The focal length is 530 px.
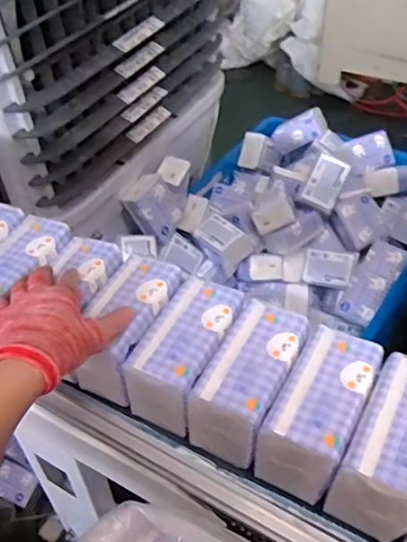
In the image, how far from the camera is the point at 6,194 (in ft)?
3.19

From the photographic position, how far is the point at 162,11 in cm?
113.4

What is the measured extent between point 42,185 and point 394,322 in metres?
1.01

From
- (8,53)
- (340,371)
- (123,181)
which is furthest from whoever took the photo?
(123,181)

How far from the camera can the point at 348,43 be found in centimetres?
228.2

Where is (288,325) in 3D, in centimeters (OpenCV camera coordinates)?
(7.4, 4.9, 46.4)

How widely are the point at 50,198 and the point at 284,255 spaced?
58.8 cm

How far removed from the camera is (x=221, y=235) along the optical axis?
4.297 feet

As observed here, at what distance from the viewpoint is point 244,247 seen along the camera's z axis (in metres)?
1.28

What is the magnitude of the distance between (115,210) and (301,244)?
0.46 metres

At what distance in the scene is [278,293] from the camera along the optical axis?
1.34 meters

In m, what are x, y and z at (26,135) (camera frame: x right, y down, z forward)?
(-0.299, -0.223, 0.925)

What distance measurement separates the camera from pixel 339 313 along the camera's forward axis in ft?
3.99

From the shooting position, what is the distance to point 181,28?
1195 millimetres

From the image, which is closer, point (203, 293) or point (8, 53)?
point (203, 293)

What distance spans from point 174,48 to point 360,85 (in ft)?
5.93

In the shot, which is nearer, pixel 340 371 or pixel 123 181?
pixel 340 371

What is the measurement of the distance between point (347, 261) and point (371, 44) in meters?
1.32

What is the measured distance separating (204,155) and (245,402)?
1.13 metres

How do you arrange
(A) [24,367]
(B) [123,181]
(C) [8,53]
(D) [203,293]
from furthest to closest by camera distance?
1. (B) [123,181]
2. (C) [8,53]
3. (D) [203,293]
4. (A) [24,367]

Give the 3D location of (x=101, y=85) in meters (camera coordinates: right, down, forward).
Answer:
(-0.189, -0.334, 1.030)

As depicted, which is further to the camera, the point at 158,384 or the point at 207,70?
the point at 207,70

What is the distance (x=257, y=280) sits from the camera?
134.3 centimetres
